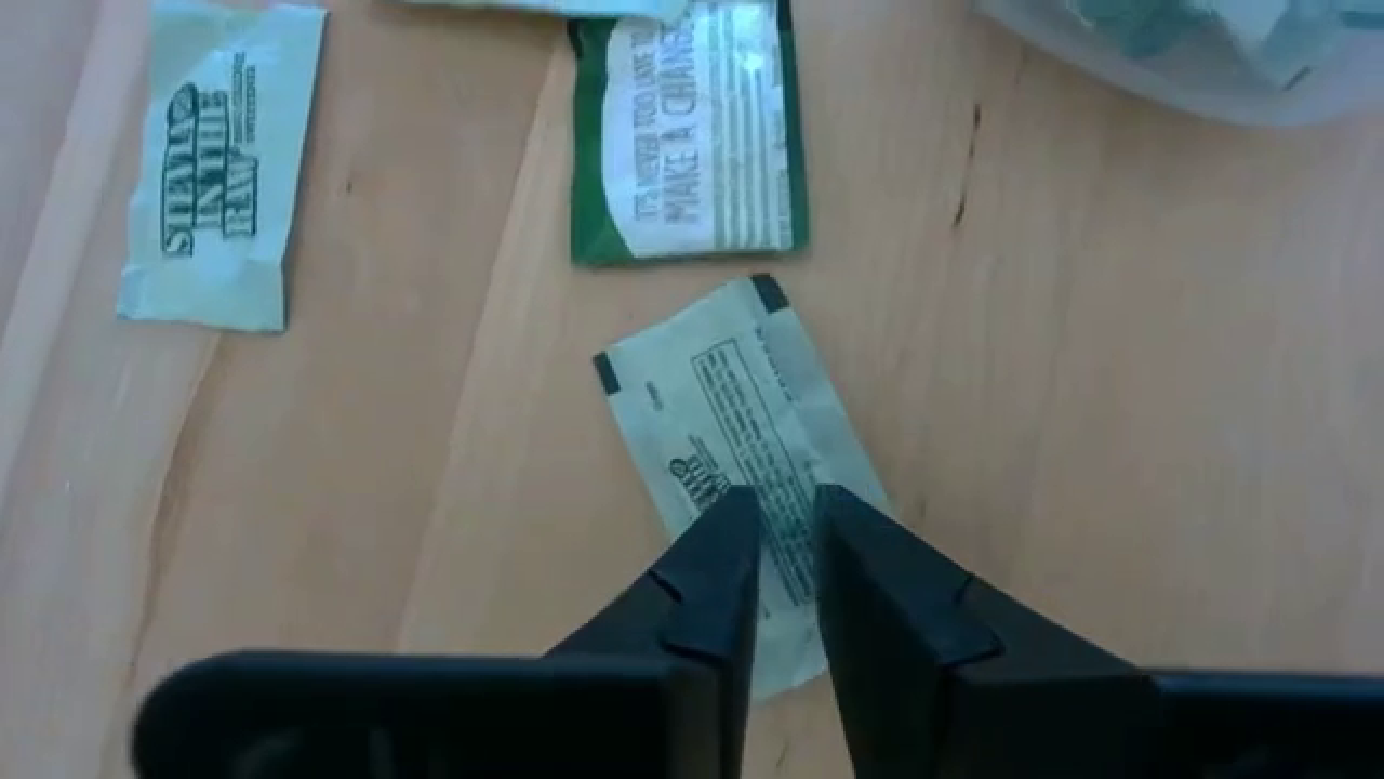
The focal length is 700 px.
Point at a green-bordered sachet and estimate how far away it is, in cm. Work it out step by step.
Position in the image: (686, 141)
Opposite edges: (574, 138), (798, 122)
Apparent size = sqrt((798 - 574)^2 + (138 - 122)^2) = 225 px
Actual size ≈ 3.8 cm
Depth = focal length * actual size / apparent size = 700 * 3.8 / 225 = 11.8 cm
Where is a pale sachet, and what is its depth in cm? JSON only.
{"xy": [736, 423], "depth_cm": 11.4}
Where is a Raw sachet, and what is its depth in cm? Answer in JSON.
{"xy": [217, 161], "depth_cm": 12.9}
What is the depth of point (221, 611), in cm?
12.2
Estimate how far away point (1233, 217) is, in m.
0.109
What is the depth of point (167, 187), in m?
0.129
